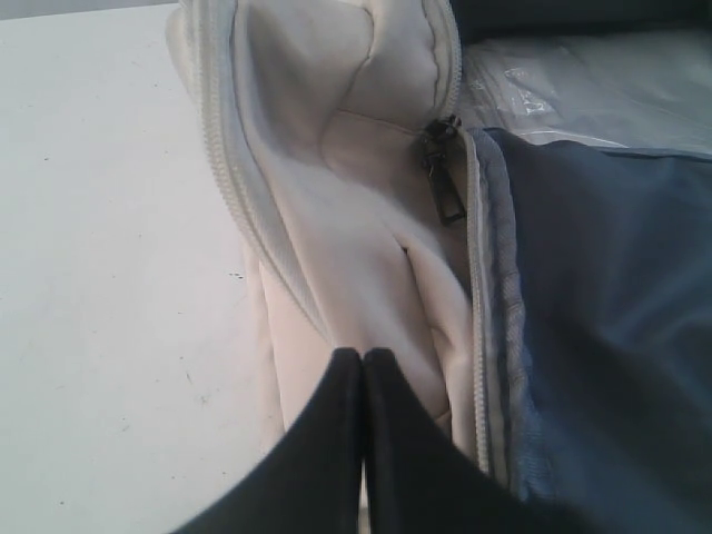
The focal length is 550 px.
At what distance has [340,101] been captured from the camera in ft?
0.566

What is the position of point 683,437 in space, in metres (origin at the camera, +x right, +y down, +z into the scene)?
(0.087, 0.052, 0.146)

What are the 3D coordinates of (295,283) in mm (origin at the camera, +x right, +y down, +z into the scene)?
(-15, 11, 144)

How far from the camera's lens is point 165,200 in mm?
358

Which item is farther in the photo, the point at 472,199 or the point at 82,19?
the point at 82,19

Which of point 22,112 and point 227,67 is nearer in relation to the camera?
point 227,67

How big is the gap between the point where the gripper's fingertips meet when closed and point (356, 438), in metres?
0.035

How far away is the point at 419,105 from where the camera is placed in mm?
183

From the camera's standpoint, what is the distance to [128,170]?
1.266ft

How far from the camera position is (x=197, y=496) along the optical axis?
220 mm

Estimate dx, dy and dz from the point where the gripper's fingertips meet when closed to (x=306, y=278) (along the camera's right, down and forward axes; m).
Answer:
(-0.014, -0.022, 0.022)

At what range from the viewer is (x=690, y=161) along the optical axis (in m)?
0.220

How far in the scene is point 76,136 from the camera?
423 millimetres

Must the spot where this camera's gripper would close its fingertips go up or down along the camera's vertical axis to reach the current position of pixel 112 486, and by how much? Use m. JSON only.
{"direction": "down", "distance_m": 0.067}

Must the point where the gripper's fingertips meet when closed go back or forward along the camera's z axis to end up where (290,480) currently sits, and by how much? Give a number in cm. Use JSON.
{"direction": "back", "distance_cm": 4.9}

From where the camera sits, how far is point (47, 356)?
27.1 cm

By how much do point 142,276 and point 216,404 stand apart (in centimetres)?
9.9

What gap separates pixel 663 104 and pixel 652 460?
0.890ft

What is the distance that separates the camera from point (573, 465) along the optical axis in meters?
0.137

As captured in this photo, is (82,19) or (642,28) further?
(82,19)

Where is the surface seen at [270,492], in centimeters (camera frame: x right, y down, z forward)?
(-1.0, 3.0, 6.7)

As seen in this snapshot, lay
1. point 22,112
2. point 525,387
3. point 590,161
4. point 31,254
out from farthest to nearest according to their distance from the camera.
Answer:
point 22,112
point 31,254
point 590,161
point 525,387

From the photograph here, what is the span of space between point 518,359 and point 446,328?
20 millimetres

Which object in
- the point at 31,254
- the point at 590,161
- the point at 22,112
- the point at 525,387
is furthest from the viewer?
the point at 22,112

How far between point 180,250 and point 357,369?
0.243m

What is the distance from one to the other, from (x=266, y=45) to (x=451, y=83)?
62 mm

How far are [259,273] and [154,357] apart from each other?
0.068 m
